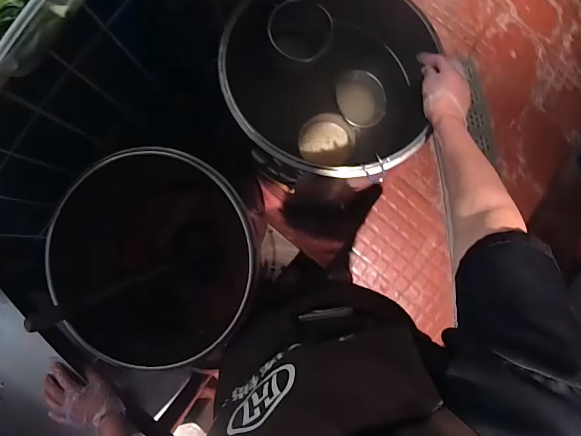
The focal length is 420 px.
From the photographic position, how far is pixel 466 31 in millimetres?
1444

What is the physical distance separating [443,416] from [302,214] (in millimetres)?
934

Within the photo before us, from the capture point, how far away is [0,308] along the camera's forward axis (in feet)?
1.990

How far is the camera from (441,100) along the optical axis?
0.573 meters

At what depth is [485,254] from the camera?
0.355 meters

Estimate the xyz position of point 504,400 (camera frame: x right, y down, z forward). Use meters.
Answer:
(0.131, 0.107, 0.209)

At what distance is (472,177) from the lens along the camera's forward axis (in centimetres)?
45.6

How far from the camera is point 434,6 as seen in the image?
57.74 inches

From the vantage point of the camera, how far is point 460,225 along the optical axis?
0.444 m

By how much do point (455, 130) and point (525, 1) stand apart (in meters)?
1.486

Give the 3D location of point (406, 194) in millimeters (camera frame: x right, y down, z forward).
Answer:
(406, -78, 1422)

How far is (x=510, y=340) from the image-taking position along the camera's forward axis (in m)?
0.246

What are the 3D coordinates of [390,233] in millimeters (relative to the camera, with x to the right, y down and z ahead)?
(342, 54, 1399)

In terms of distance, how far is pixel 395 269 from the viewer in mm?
1383
